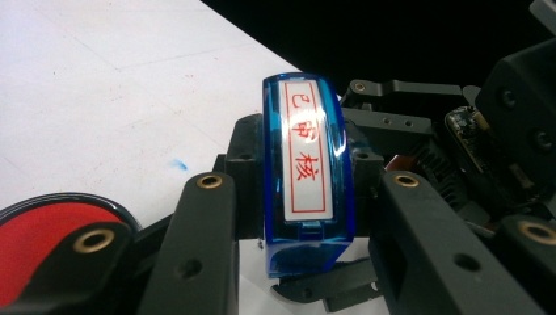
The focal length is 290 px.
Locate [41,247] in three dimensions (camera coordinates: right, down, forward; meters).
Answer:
(-0.105, 0.040, 0.125)

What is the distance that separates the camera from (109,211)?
0.491 feet

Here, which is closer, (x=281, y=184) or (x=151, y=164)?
(x=281, y=184)

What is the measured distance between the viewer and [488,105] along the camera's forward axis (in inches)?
4.42

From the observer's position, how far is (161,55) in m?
0.312

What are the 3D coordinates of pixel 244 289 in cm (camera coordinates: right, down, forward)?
(-2.0, 7.7, 16.6)

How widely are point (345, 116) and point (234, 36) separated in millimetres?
380

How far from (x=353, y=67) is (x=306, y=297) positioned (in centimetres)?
65.5

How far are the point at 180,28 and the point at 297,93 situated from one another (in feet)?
1.188

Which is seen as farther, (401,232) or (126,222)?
(126,222)

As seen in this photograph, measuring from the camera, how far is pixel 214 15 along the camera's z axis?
0.481 metres

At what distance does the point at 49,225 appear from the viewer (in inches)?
5.22

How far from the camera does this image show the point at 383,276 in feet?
0.243

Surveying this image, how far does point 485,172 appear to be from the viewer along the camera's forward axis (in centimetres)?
11.5

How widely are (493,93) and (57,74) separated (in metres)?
0.283

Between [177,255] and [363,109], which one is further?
[363,109]

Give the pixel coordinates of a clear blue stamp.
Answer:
(306,163)

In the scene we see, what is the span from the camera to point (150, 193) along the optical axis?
184mm
